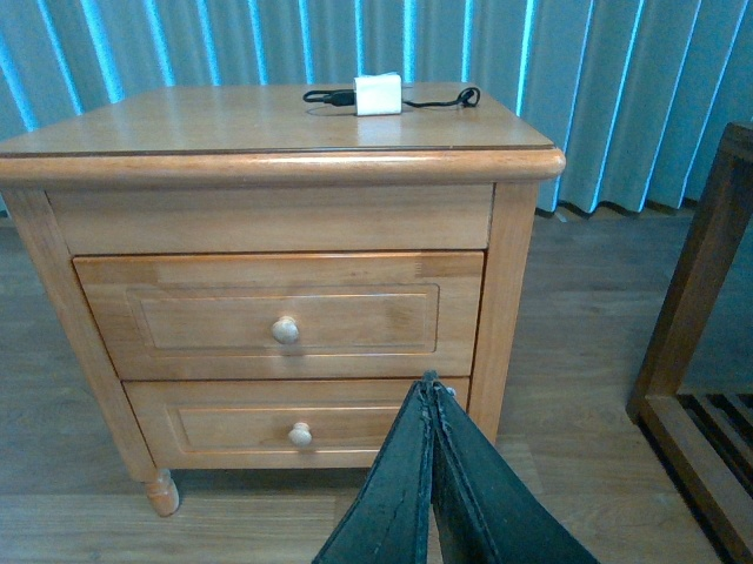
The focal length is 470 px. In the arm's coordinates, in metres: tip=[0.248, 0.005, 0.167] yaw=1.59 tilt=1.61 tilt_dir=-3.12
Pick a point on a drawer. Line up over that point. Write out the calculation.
Drawer: at (279, 314)
Where the gripper would land: below the picture
Gap right in the picture ≈ -0.109 m
Gap up in the picture ≈ 0.307 m
Picture right, in the arm's axes = (cos(yaw), sin(yaw)) = (cos(1.59), sin(1.59)) = (-0.019, 1.000)
Picture up, in the arm's axes = (-sin(yaw), cos(yaw)) = (-1.000, -0.019)
Move = gap right · picture right + gap up · picture up = -0.109 · (-0.019, 1.000) + 0.307 · (-1.000, -0.019) = (-0.305, -0.115) m
Goal = tip + move = (0.248, 0.005) + (-0.305, -0.115) = (-0.057, -0.110) m
Length of the move = √((-0.305)² + (-0.115)²) = 0.326 m
Lined up to begin with (within 0.02 m)? 0.326 ≥ 0.02, so no
